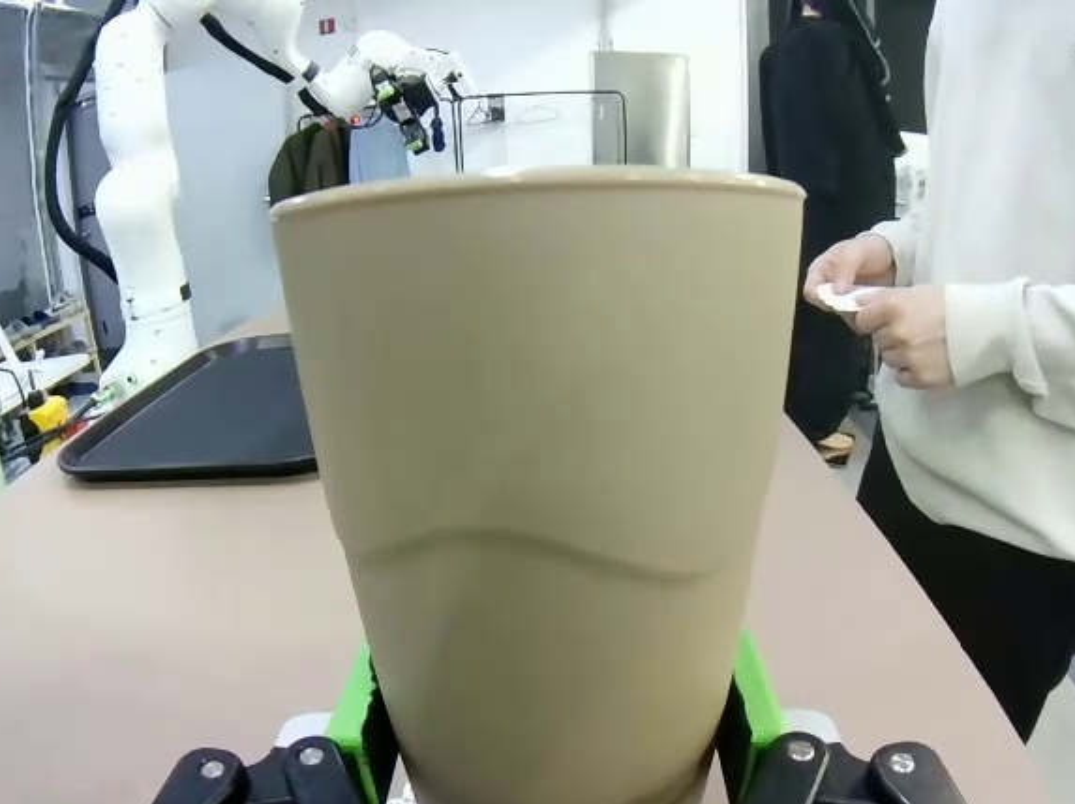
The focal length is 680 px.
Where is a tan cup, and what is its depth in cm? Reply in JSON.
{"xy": [543, 355], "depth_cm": 6.8}
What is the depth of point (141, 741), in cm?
20.7
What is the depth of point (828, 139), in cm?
187.2
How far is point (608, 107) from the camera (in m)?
3.818
